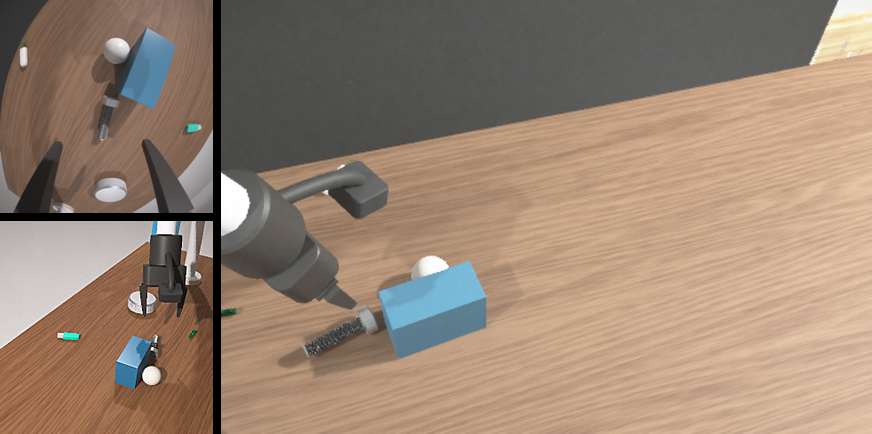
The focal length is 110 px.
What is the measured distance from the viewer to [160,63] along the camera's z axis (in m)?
0.12

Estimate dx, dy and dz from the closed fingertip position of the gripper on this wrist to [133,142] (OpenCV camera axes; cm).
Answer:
(5.9, 4.1, 12.0)

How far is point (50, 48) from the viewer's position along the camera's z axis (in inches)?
6.65

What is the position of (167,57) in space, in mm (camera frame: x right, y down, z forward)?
(83, -65, 115)

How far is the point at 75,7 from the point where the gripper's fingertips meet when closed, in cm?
26.3

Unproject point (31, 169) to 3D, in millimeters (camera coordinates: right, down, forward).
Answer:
(-228, 198, 229)

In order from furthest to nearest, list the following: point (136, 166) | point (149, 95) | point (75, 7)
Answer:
point (136, 166), point (75, 7), point (149, 95)

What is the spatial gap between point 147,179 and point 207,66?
0.35 meters

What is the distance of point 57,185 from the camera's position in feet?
0.78

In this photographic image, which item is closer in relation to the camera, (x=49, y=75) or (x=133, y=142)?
(x=49, y=75)

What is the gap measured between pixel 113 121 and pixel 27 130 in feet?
0.67

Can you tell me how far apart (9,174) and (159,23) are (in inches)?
27.91

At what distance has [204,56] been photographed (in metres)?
0.17

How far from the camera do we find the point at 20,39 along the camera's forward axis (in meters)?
0.32

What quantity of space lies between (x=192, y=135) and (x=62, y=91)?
1.081 ft

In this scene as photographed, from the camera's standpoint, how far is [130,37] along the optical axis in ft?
0.55

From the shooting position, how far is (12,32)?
0.24m

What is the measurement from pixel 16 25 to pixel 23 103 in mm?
409

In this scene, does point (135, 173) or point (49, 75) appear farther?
point (135, 173)

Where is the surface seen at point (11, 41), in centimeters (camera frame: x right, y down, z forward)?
(-42.3, -29.6, 27.6)

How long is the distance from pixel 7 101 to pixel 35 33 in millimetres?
185

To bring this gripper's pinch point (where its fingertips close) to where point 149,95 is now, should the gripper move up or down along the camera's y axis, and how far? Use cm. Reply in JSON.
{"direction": "up", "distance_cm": 4.7}

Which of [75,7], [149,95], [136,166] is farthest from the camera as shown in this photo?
[136,166]

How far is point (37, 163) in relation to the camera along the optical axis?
222mm

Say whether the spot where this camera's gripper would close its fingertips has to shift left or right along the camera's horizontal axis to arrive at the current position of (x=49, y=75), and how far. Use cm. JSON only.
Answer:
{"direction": "left", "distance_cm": 10.6}

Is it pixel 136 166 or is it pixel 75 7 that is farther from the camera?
pixel 136 166

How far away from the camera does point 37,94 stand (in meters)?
0.19
